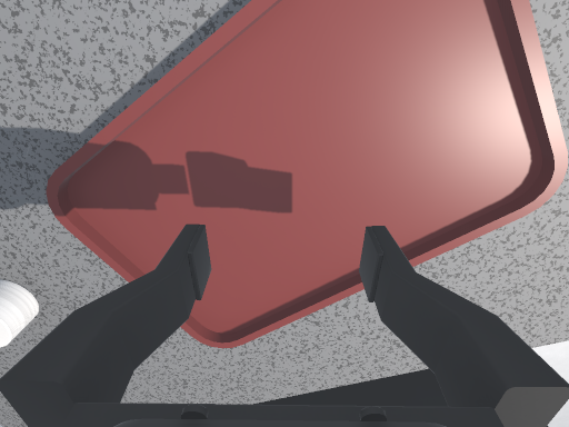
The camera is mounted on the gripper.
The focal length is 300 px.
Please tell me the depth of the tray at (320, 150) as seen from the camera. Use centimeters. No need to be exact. ~15 centimeters.
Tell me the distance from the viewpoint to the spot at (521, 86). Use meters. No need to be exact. ~0.14 meters.
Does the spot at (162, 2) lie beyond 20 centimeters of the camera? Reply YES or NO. NO.
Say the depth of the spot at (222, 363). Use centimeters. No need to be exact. ~24 centimeters.
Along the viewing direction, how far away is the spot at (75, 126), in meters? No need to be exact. ~0.15 meters.
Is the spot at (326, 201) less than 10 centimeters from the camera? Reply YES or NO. NO.
